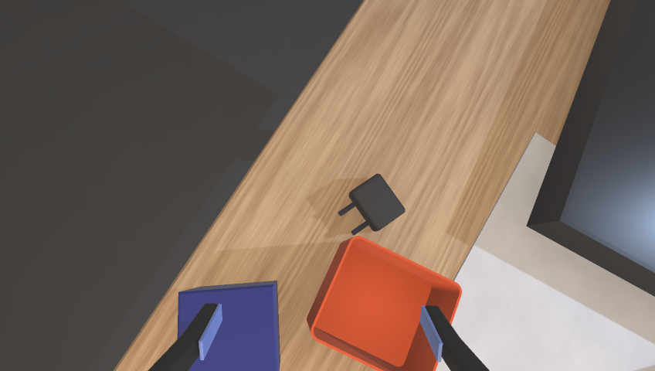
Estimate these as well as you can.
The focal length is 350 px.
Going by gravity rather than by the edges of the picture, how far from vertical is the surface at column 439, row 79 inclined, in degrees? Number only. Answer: 90
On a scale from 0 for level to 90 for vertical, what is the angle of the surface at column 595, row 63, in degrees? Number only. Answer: 90
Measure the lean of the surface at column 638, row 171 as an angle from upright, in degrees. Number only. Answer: 90
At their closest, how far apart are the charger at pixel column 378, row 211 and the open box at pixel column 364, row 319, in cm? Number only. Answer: 0.5
